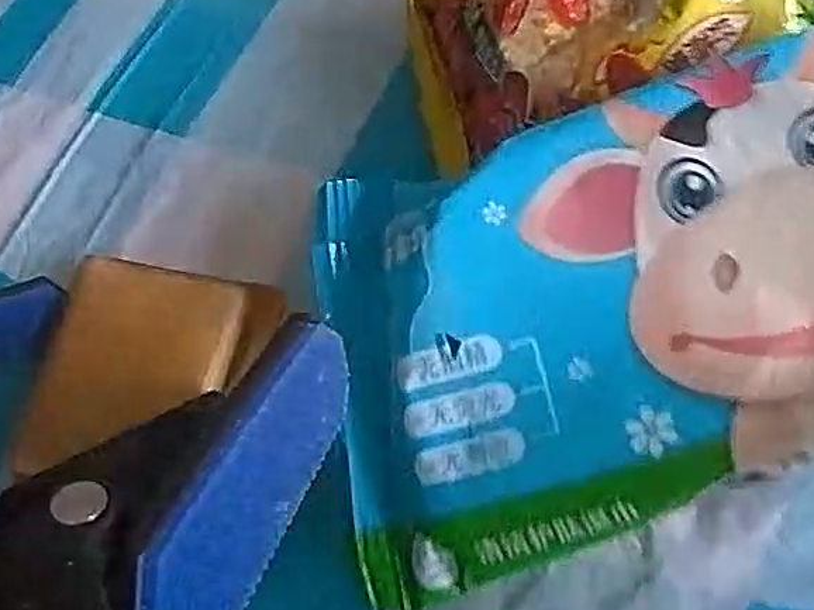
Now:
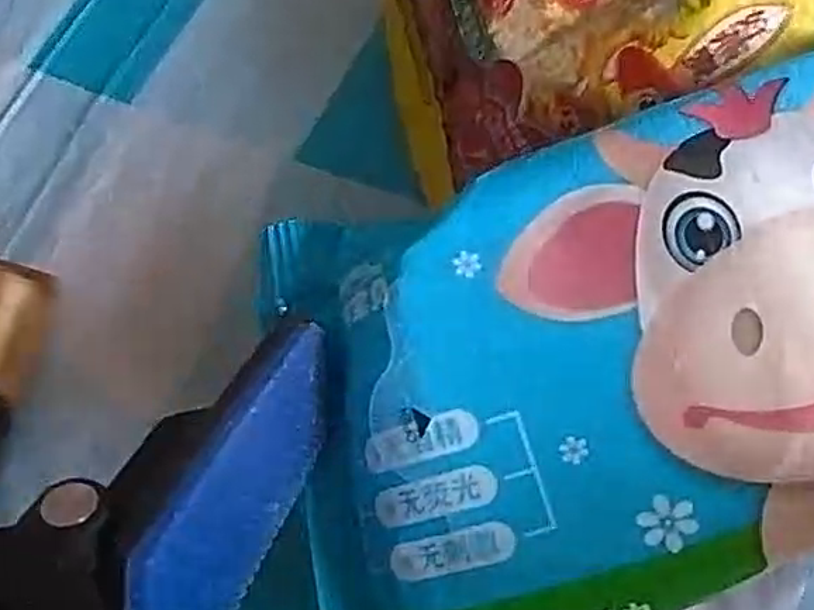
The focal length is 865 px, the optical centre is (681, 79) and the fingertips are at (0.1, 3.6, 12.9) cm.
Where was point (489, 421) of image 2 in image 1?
[510, 345]
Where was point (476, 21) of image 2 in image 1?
[489, 42]
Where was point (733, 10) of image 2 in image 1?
[702, 18]
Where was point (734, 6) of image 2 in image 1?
[703, 15]
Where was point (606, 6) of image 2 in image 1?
[596, 22]
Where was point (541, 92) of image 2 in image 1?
[544, 94]
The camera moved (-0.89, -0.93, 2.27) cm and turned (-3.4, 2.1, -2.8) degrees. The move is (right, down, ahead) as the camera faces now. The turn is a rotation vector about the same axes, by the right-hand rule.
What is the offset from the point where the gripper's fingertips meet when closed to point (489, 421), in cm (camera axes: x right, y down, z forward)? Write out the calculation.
Match in image 1: (510, 345)
Lens distortion: significant, but it mostly cancels in the depth
Without the rotation = (510, 345) rotated by (3.4, -2.1, 2.8) degrees = (468, 282)
Parallax in y = 282 − 421 = -139 px
Pixels from centre = 282 − 79 = 203 px
Depth = (focal length × move down − pixels from centre × move ahead) ÷ parallax = (865 × (-0.93) − 203 × 2.27) ÷ (-139) = (-804.45 − 460.81) ÷ (-139) = -1265.26 ÷ (-139) = 9.1 cm
Right of the camera ≈ -2.2 cm
Down from the camera ≈ 3.9 cm
From the fingertips = (right, down, depth) − fingertips = (-2.2, 3.9, 9.1) − (0.1, 3.6, 12.9) = (-2.3, 0.3, -3.8) cm
Would closing now pinch that exact spot? maybe
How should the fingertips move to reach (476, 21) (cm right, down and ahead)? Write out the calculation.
Match in image 1: (489, 42)
Lens distortion: small
Without the rotation = (489, 42) rotated by (3.4, -2.1, 2.8) degrees = (458, -20)
Parallax in y = -20 − 21 = -41 px
Pixels from centre = -20 − 79 = -99 px
Depth = (focal length × move down − pixels from centre × move ahead) ÷ parallax = (865 × (-0.93) − (-99) × 2.27) ÷ (-41) = (-804.45 − (-224.73)) ÷ (-41) = -579.72 ÷ (-41) = 14.1 cm
Right of the camera = (x − centre x) × depth ÷ focal length = (476 − 681) × 14.1 ÷ 865 = -3.3 cm
Down from the camera = (y − centre y) × depth ÷ focal length = (21 − 79) × 14.1 ÷ 865 = -0.9 cm
From the fingertips = (right, down, depth) − fingertips = (-3.3, -0.9, 14.1) − (0.1, 3.6, 12.9) = (-3.4, -4.5, 1.2) cm
Would closing now pinch that exact spot? no
